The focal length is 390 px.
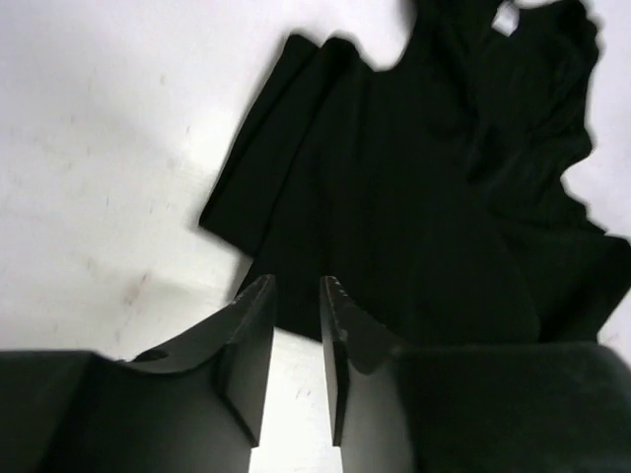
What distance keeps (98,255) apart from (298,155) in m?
0.118

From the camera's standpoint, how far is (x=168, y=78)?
0.191m

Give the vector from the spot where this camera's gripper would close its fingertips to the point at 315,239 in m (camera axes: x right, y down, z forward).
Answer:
(0.009, -0.018, 0.082)

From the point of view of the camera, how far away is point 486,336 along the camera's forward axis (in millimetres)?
308

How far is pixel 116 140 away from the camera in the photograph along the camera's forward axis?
0.181 m

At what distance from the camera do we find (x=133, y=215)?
18.6 cm

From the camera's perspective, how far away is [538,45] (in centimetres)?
34.4

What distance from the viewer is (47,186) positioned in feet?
0.551

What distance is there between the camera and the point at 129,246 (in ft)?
0.609

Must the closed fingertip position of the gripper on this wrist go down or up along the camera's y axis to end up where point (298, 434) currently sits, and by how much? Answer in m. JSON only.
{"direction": "down", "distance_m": 0.103}

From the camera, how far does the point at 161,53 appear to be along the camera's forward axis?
0.189 meters

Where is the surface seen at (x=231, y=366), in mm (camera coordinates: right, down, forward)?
(-16, 25, 78)

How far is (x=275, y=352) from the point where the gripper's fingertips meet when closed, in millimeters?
93

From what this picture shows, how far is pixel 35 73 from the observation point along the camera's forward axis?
16.4 centimetres

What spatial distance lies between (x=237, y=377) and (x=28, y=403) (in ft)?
0.182

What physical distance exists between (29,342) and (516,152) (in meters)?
0.364

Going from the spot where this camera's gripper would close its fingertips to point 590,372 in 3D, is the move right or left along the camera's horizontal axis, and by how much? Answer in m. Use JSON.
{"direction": "right", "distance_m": 0.029}

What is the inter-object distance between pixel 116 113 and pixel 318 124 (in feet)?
0.359

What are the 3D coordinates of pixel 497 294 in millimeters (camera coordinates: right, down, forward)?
(154, 43, 312)

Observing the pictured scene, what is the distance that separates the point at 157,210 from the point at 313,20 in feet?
0.485

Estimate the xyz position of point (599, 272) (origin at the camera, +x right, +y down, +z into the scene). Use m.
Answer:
(0.301, 0.031, 0.392)

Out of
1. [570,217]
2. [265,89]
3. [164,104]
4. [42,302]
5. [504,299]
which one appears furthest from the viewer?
[570,217]

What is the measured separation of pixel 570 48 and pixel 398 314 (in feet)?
1.004

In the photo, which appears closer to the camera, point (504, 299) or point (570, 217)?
point (504, 299)

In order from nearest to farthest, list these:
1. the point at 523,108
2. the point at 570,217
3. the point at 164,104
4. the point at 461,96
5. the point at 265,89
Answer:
the point at 164,104, the point at 265,89, the point at 461,96, the point at 523,108, the point at 570,217

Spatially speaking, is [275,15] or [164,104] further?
[275,15]

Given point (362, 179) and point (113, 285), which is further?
point (362, 179)
